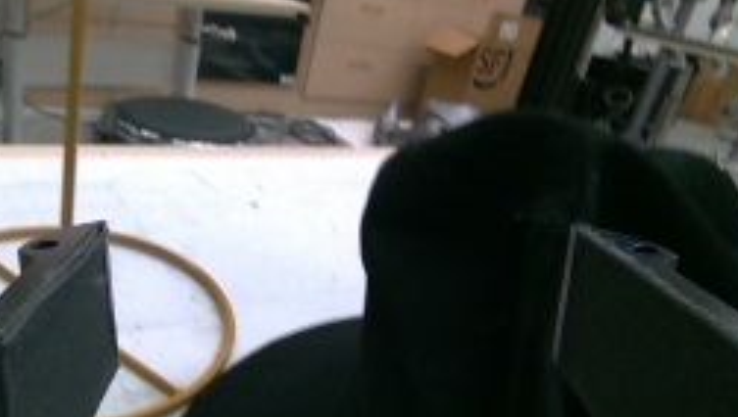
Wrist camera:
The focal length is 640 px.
Q1. How far does the camera sit from the stand at pixel [77, 69] (cm)?
A1. 23.6 cm

Q2. Say the depth of the surface at [313, 151]. In cm, please.
A2. 59.7 cm

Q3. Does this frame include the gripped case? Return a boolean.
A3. false

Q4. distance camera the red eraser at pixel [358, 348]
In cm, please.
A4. I can't find the red eraser in this picture.

Q5. Compute the norm of the vector from the surface at [313, 365] to the surface at [436, 13]. In cm, please.
A5. 326.0 cm

